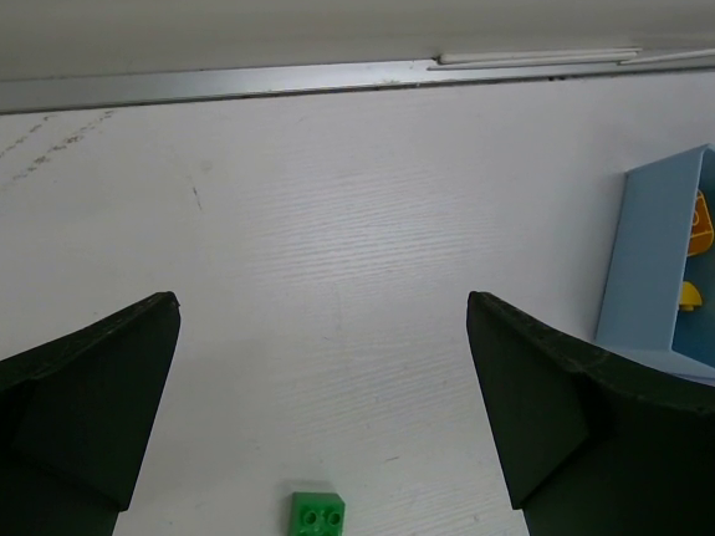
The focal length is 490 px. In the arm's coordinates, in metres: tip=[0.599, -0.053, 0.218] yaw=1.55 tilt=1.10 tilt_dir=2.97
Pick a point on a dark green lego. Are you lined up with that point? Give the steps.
Dark green lego: pixel (316, 512)
Spot straight below the gripper: (250, 325)
Gap right in the picture: about 0.042 m
Gap up in the picture: about -0.119 m
Picture right, in the arm's axes = (cos(yaw), sin(yaw)) = (cos(1.55), sin(1.55)) = (0.021, 1.000)
Picture up, in the arm's axes = (-sin(yaw), cos(yaw)) = (-1.000, 0.021)
Move = gap right * picture right + gap up * picture up = 0.042 * (0.021, 1.000) + (-0.119) * (-1.000, 0.021) = (0.120, 0.040) m
Goal = tip + move = (0.599, -0.053) + (0.120, 0.040) = (0.719, -0.013) m
Distance to move = sqrt(0.120^2 + 0.040^2) = 0.126 m
Lined up (within 0.02 m)? 0.126 >= 0.02, so no
